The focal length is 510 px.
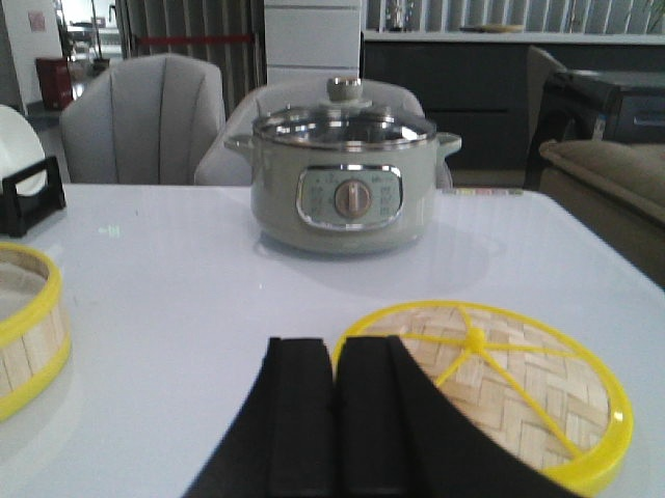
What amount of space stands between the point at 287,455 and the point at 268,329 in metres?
0.415

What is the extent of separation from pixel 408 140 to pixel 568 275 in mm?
244

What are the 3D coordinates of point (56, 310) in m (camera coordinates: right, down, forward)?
(-0.224, 0.061, 0.424)

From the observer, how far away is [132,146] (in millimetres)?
1509

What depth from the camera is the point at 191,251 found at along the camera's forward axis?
0.645m

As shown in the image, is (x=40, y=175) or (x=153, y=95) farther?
(x=153, y=95)

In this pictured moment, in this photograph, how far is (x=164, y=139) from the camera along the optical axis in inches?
58.46

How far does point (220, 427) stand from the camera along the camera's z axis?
369 millimetres

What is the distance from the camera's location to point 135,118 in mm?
1489

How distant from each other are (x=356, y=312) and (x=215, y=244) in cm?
24.0

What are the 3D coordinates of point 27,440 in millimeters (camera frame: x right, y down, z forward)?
(-208, 140, 355)

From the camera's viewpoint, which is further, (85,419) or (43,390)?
(43,390)

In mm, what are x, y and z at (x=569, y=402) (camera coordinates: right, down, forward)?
(166, 114, 356)

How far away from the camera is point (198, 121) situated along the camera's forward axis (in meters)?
1.412

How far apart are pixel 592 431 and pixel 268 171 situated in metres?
0.417

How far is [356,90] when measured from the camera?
64.4 cm

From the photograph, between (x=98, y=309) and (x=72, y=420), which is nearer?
(x=72, y=420)

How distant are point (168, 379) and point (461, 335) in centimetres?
23.9

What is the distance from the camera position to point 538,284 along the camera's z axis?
1.899ft

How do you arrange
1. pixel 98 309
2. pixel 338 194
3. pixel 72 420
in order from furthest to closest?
pixel 338 194 → pixel 98 309 → pixel 72 420

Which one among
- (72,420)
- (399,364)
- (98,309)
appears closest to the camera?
(399,364)

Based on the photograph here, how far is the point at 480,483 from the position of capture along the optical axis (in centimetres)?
6.8

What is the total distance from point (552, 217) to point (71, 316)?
0.660 meters
